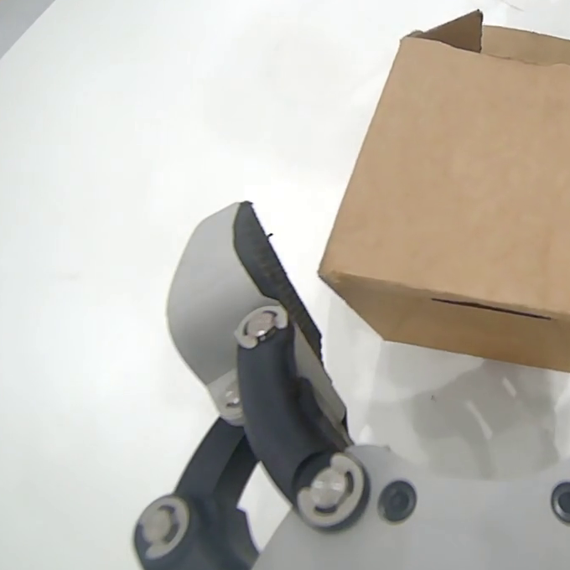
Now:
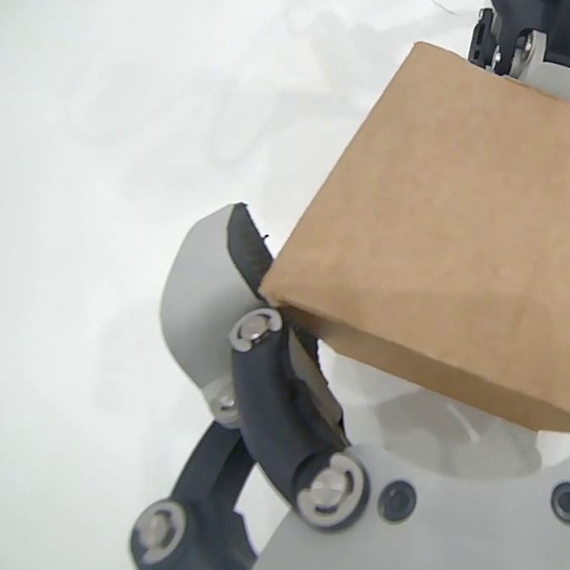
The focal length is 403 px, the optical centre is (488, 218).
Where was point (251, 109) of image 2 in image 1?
[348, 99]
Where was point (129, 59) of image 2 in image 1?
[244, 58]
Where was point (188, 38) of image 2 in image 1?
[292, 39]
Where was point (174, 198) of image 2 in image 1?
[288, 173]
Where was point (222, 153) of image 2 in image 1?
[326, 137]
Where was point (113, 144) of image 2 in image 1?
[235, 128]
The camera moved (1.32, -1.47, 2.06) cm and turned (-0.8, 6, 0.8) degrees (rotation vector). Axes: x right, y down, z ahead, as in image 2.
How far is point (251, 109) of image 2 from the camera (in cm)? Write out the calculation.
In image 1: (348, 99)
Lens distortion: too large to triangulate
Depth by eye ≈ 18.8 cm
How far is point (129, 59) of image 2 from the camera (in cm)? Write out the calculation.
In image 1: (244, 58)
Lens distortion: too large to triangulate
Depth by eye ≈ 18.9 cm
